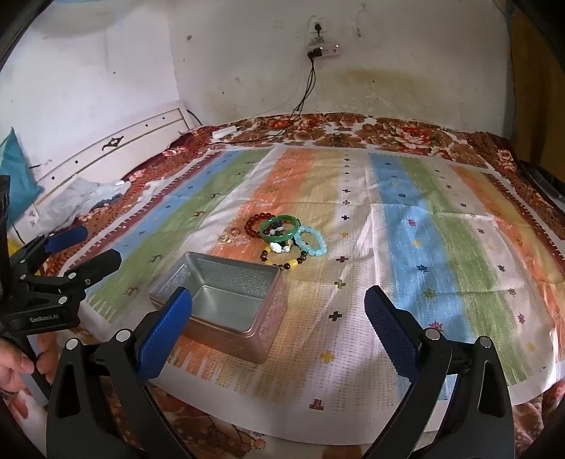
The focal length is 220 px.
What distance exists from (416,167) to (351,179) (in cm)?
28.2

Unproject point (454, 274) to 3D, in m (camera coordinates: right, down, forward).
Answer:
(0.281, 0.070, 0.267)

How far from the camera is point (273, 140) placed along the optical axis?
950mm

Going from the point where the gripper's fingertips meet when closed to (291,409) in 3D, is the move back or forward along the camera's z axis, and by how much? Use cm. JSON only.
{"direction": "forward", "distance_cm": 2.9}

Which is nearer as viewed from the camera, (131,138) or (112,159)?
(112,159)

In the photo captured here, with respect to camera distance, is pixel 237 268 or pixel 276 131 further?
pixel 276 131

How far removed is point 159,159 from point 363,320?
1.11 meters

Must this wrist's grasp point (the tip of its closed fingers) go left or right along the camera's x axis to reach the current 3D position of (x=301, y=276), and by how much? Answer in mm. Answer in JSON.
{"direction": "right", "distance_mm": 28}

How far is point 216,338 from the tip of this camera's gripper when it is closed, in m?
0.13

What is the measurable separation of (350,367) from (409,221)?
319 millimetres

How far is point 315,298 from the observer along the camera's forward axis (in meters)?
0.28

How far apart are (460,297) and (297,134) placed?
0.92 metres

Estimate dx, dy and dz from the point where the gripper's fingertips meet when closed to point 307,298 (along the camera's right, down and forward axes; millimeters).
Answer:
(33, 53, 152)

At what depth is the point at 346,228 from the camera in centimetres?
39.4

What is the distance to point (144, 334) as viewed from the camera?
6.5 centimetres

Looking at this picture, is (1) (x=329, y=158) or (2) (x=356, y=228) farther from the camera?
(1) (x=329, y=158)

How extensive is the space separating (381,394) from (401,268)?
202 mm

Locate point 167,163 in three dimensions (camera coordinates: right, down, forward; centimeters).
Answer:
(-53.7, -31.9, 88.3)

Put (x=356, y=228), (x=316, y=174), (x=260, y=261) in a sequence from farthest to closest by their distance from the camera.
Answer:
(x=316, y=174) → (x=356, y=228) → (x=260, y=261)

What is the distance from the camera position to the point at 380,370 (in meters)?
0.18

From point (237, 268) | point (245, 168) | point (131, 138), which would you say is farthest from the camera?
point (131, 138)

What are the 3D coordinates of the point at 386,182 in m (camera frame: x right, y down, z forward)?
(0.283, -0.132, 0.531)

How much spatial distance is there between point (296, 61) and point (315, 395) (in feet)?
4.18

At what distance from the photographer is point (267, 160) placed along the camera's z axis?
738mm

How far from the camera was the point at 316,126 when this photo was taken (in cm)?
98.6

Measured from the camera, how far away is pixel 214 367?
0.673ft

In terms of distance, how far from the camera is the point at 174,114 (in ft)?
3.76
